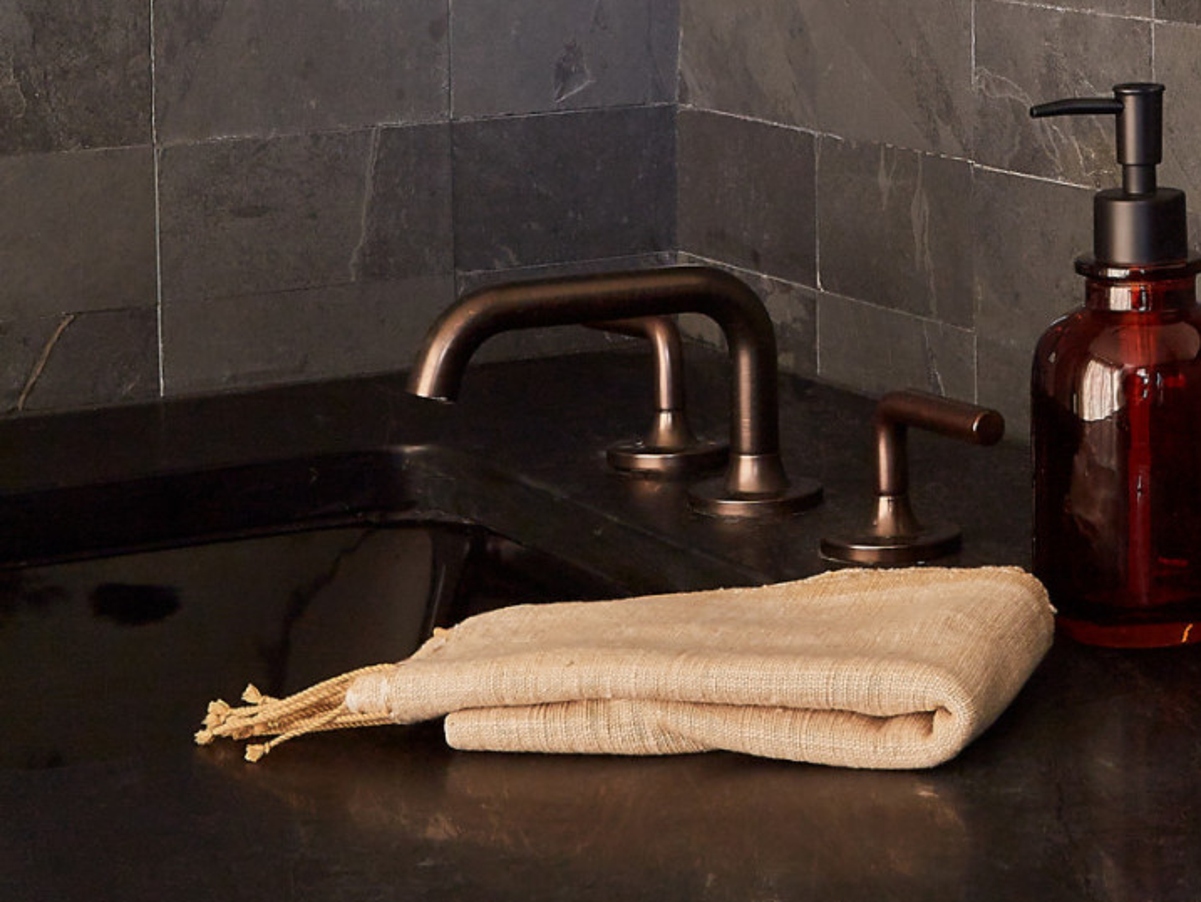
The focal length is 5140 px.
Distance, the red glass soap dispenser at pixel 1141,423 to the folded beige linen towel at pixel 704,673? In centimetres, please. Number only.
17
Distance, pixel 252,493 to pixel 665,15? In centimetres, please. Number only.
36
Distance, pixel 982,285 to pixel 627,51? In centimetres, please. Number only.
29
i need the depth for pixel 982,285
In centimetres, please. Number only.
200
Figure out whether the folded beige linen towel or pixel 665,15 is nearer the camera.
folded beige linen towel
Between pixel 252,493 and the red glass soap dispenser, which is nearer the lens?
red glass soap dispenser
